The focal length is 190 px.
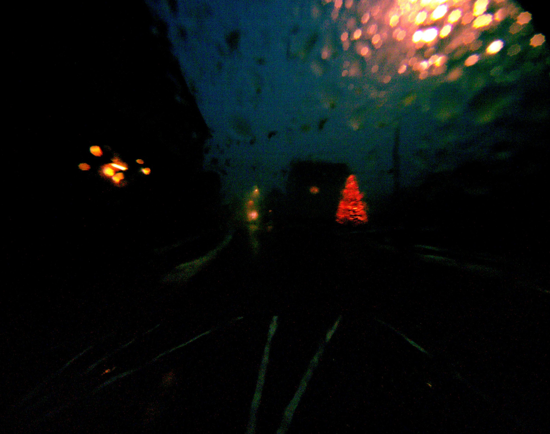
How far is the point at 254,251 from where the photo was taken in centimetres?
924

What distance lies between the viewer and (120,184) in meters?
6.60

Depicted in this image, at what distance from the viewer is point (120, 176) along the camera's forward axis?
6.62 m

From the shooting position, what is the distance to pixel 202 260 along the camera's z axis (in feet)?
23.1

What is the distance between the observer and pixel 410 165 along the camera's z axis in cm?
123

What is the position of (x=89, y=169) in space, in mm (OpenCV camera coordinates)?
(-5205, -1395, 5384)

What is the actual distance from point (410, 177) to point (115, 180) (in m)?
8.09

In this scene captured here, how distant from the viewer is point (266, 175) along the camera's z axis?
13.9 meters

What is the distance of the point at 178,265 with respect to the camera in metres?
6.21

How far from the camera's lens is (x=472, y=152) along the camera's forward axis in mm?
9540

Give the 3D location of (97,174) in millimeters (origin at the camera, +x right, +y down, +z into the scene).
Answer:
(-5226, -1319, 5657)

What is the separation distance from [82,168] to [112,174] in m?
1.00

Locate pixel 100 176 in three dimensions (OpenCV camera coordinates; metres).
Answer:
(-5.25, -1.27, 5.76)

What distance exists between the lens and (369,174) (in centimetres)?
136
